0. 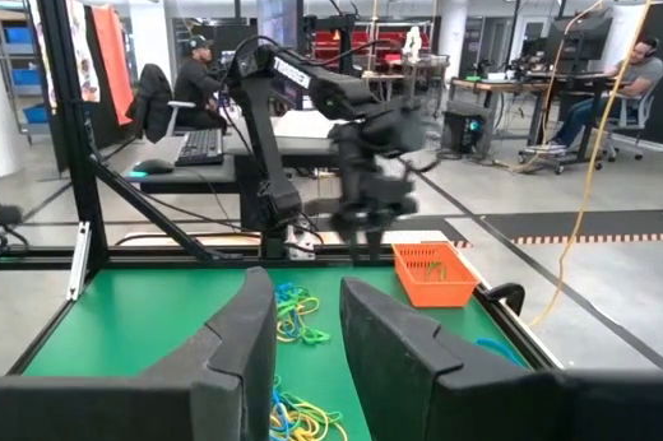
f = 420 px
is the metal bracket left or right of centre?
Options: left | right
left
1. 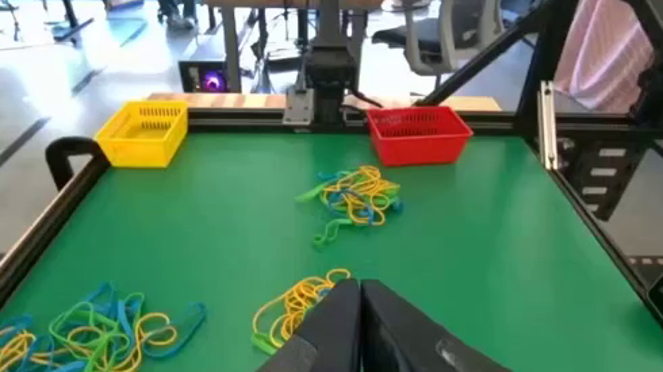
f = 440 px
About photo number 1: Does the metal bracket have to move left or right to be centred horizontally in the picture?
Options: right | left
left
